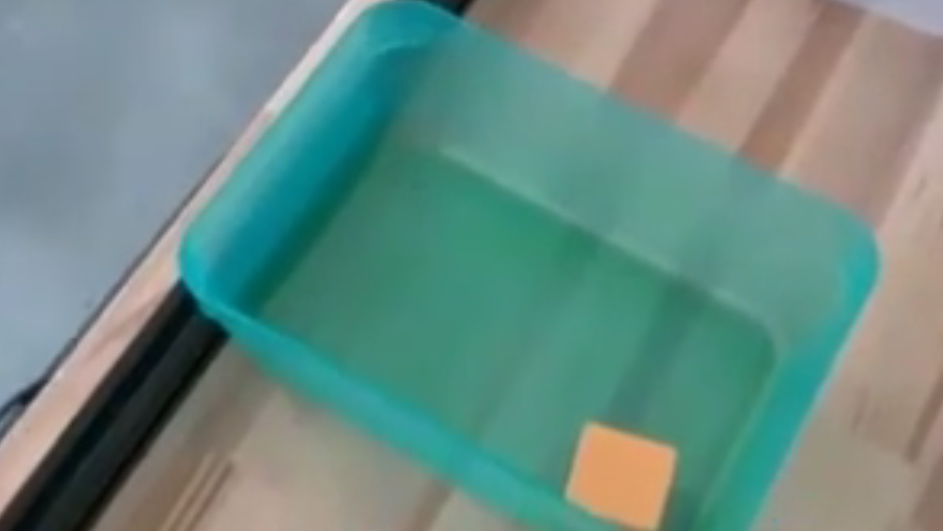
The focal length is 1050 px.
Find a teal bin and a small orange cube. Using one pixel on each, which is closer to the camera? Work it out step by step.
Teal bin: pixel (494, 259), depth ≈ 38.1 cm
Small orange cube: pixel (622, 477), depth ≈ 32.6 cm
Depths: 32.6 < 38.1
Closer to the camera: small orange cube
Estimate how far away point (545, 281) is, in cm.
37.9
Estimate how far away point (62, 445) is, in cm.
33.7
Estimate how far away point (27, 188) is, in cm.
147.0
